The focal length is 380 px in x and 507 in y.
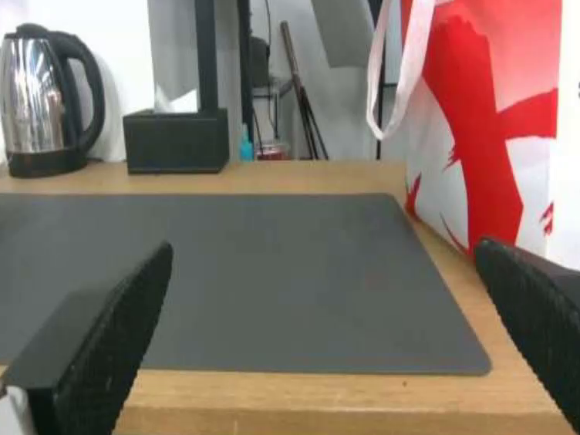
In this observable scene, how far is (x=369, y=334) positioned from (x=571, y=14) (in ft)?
0.825

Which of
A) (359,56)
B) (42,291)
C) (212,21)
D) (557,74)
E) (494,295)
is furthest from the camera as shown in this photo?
(359,56)

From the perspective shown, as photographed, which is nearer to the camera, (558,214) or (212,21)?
(558,214)

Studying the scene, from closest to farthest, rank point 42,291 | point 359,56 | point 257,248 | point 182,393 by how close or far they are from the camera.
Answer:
1. point 182,393
2. point 42,291
3. point 257,248
4. point 359,56

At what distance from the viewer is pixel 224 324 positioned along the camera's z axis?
34.5 cm

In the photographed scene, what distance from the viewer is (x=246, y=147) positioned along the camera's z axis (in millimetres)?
1221

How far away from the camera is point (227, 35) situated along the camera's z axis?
4.172 feet

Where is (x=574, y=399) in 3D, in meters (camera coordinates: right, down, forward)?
(0.063, 0.030, 0.082)

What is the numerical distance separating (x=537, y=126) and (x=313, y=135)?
10.556ft

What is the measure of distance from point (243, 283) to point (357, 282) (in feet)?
0.401

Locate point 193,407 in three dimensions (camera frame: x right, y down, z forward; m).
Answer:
(-0.067, 0.100, 0.264)

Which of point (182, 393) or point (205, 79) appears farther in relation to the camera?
point (205, 79)

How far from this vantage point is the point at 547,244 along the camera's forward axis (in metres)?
0.325

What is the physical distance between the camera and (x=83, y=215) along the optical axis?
596mm

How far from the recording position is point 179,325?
34.4 centimetres

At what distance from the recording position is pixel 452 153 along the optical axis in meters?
0.381

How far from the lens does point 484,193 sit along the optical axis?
35.8cm

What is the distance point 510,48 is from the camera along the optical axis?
31.4 cm

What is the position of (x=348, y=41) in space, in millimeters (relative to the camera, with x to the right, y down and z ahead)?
(285, -646, 1836)

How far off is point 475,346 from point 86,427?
308mm

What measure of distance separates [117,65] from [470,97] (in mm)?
794

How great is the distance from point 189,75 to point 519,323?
3.520 ft

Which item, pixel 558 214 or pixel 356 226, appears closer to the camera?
pixel 558 214
